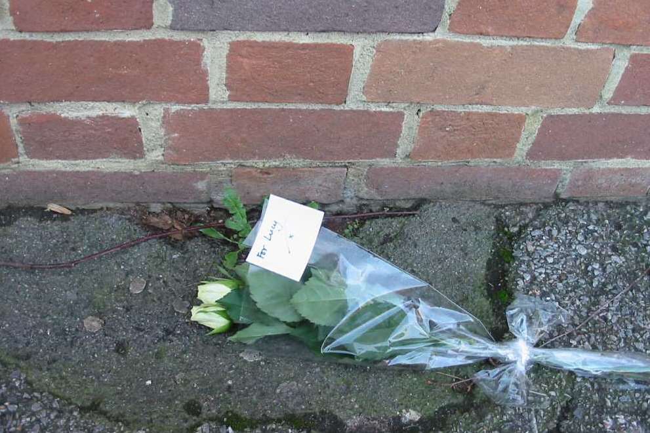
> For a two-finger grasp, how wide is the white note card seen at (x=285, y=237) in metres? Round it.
0.05m.
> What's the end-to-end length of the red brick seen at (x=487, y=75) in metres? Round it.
0.20m.
